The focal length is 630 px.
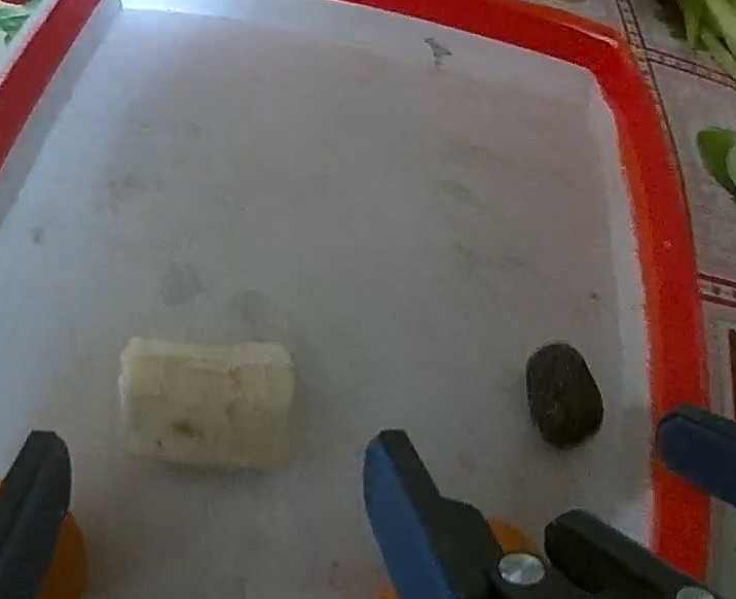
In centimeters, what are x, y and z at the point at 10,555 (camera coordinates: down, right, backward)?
(3.8, -4.9, -7.5)

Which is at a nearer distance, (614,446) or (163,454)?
(163,454)

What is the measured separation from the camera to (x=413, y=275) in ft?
0.58

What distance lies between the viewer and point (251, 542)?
0.14 meters

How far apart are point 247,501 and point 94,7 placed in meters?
0.18

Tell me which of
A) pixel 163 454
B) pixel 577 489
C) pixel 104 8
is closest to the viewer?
pixel 163 454

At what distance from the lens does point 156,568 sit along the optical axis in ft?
0.42

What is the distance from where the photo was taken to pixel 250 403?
0.415 feet

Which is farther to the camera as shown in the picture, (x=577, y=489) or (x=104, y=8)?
(x=104, y=8)

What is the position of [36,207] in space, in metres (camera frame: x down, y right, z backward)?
(-0.028, -0.097, -0.167)

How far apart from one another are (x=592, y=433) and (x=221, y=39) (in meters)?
0.18

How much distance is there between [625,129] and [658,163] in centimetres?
2.7

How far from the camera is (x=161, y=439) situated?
0.12 meters

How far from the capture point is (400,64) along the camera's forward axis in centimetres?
21.9

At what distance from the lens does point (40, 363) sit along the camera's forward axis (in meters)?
0.15

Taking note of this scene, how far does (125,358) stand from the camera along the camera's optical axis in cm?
12.5

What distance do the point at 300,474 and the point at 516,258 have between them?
0.296ft

